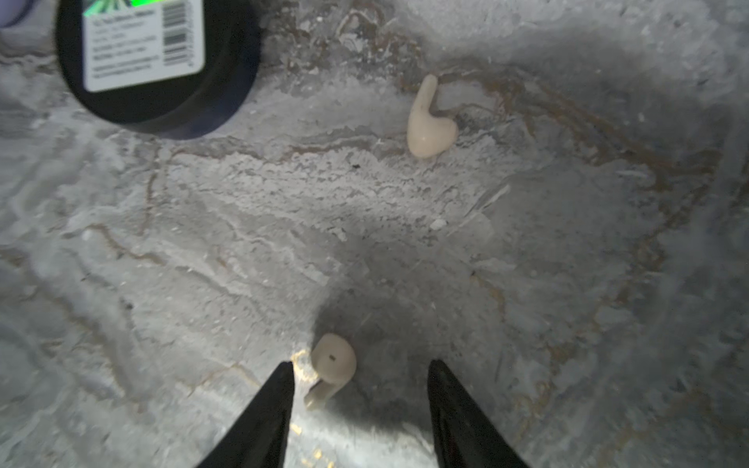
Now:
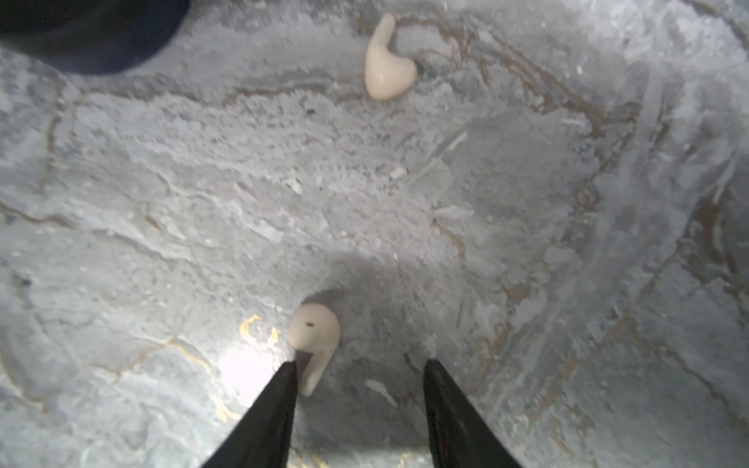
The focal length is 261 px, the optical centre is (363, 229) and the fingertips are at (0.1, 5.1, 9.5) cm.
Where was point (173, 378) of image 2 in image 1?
[235, 397]
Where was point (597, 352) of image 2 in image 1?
[659, 426]
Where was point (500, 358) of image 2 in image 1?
[542, 417]
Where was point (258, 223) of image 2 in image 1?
[308, 267]
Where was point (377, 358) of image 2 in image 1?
[413, 402]
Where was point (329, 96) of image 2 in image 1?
[373, 152]
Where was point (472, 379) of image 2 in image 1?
[510, 435]
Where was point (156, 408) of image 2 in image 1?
[220, 421]
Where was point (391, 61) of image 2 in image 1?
[433, 123]
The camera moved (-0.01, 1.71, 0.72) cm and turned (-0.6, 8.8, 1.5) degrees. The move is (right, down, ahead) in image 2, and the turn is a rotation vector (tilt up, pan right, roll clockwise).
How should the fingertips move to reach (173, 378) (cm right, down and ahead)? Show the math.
In image 1: (235, 397)
Lens distortion: small, but non-square pixels can throw off triangulation
Depth ≈ 9.8 cm
Right of the camera ≈ -7.1 cm
Down from the camera ≈ 5.2 cm
From the fingertips = (right, down, depth) - fingertips = (-7.1, 5.2, 9.8) - (0.1, 5.1, 9.5) = (-7.2, 0.1, 0.3) cm
Between the fingers? no
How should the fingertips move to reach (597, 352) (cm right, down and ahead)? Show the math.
In image 1: (659, 426)
Lens distortion: small, but non-square pixels can throw off triangulation
Depth ≈ 10.1 cm
Right of the camera ≈ 9.1 cm
Down from the camera ≈ 4.5 cm
From the fingertips = (right, down, depth) - fingertips = (9.1, 4.5, 10.1) - (0.1, 5.1, 9.5) = (9.0, -0.6, 0.6) cm
Between the fingers? no
